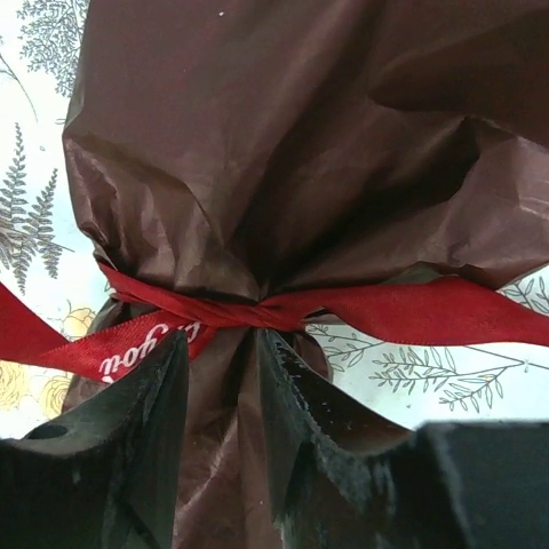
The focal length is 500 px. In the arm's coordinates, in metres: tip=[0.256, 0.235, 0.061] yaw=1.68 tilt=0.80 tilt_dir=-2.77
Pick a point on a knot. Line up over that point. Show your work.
Knot: pixel (221, 315)
Spot straight below the gripper: (232, 331)
Gap right in the image ≈ -0.003 m
Gap up in the image ≈ 0.006 m
Image right, in the arm's axes = (cos(yaw), sin(yaw)) = (cos(1.68), sin(1.68)) = (-0.109, 0.994)
Image up, in the arm's axes = (-sin(yaw), cos(yaw)) = (-0.994, -0.109)
Move = gap right × image right + gap up × image up = -0.003 × (-0.109, 0.994) + 0.006 × (-0.994, -0.109) = (-0.006, -0.004) m
New position = tip + move = (0.256, 0.235) + (-0.006, -0.004) = (0.250, 0.231) m
Length of the move = √((-0.006)² + (-0.004)²) = 0.007 m
Lined up before moving (within 0.02 m)? 0.007 < 0.02, so yes
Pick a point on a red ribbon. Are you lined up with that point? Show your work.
Red ribbon: pixel (439, 313)
Spot straight below the gripper: (232, 331)
Gap right in the image ≈ 0.063 m
Gap up in the image ≈ 0.008 m
Image right, in the arm's axes = (cos(yaw), sin(yaw)) = (cos(1.68), sin(1.68)) = (-0.109, 0.994)
Image up, in the arm's axes = (-sin(yaw), cos(yaw)) = (-0.994, -0.109)
Move = gap right × image right + gap up × image up = 0.063 × (-0.109, 0.994) + 0.008 × (-0.994, -0.109) = (-0.015, 0.062) m
New position = tip + move = (0.256, 0.235) + (-0.015, 0.062) = (0.241, 0.297) m
Length of the move = √((-0.015)² + 0.062²) = 0.064 m
Lined up (within 0.02 m)? 0.064 ≥ 0.02, so no
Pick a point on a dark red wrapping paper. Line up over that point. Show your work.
Dark red wrapping paper: pixel (339, 143)
Spot straight below the gripper: (232, 331)
Gap right in the image ≈ 0.032 m
Gap up in the image ≈ 0.058 m
Image right, in the arm's axes = (cos(yaw), sin(yaw)) = (cos(1.68), sin(1.68)) = (-0.109, 0.994)
Image up, in the arm's axes = (-sin(yaw), cos(yaw)) = (-0.994, -0.109)
Move = gap right × image right + gap up × image up = 0.032 × (-0.109, 0.994) + 0.058 × (-0.994, -0.109) = (-0.061, 0.025) m
New position = tip + move = (0.256, 0.235) + (-0.061, 0.025) = (0.195, 0.260) m
Length of the move = √((-0.061)² + 0.025²) = 0.066 m
Lined up before moving (within 0.02 m)? 0.066 ≥ 0.02, so no
